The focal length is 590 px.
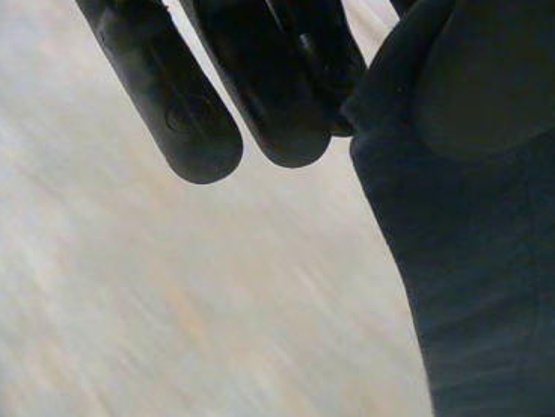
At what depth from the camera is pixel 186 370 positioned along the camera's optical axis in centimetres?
60.2

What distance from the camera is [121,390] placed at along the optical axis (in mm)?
611

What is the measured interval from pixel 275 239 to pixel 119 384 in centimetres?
20.4

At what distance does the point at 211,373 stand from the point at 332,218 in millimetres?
190

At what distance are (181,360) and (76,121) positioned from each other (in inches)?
11.72

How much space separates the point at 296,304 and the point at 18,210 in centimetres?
32.9

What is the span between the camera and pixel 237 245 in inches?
24.53

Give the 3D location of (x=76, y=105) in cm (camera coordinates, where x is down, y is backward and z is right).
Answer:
(-12.0, -71.2, -22.9)

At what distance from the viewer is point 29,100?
0.727m

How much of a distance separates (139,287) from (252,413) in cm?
17.3

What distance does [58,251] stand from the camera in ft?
2.192

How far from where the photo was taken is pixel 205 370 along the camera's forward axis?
597mm

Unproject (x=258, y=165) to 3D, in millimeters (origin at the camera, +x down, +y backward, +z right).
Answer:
(-46, -640, -19)

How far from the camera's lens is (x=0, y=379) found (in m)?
0.648

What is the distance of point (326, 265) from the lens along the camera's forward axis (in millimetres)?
595

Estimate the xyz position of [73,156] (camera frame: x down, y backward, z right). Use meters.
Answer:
(-0.059, -0.693, -0.225)

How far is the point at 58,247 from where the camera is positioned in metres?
0.670

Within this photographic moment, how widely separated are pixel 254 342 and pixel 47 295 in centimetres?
22.9
